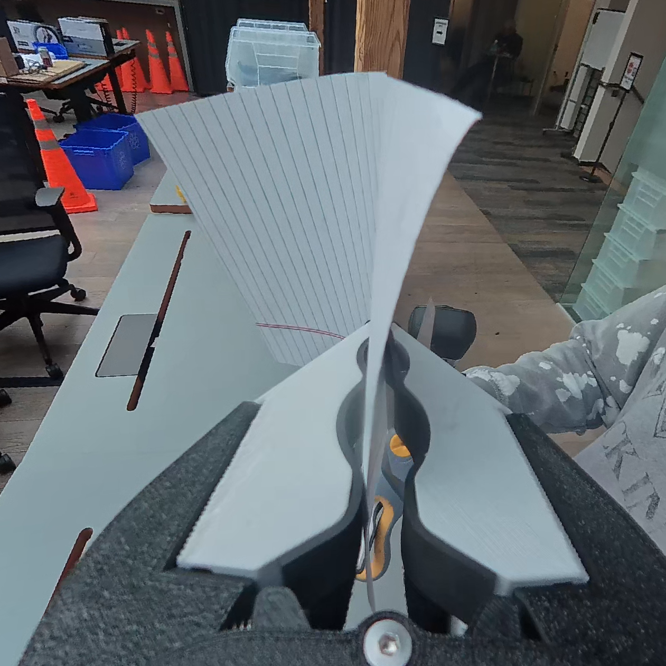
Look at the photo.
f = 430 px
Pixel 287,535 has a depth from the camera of 2.6 inches.
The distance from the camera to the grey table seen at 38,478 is 32.2 inches.
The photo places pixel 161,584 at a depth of 2.4 inches.
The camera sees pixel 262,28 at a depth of 88.7 inches.
